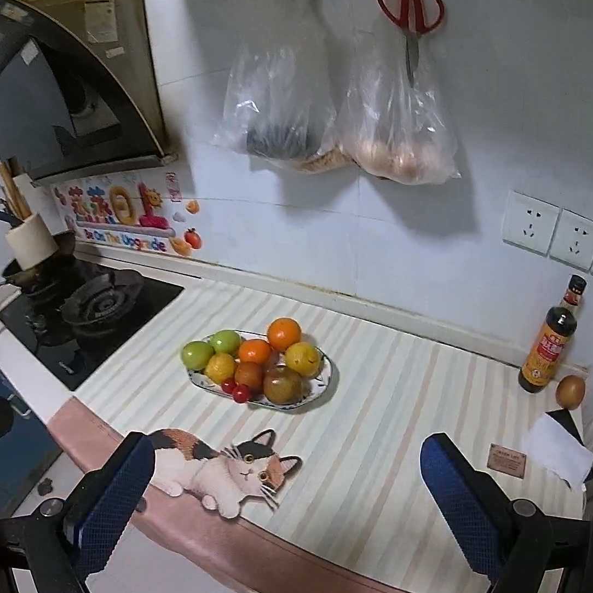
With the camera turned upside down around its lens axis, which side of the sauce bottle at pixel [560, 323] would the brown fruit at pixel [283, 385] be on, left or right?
right
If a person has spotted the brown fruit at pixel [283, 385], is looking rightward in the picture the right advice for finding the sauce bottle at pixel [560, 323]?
yes
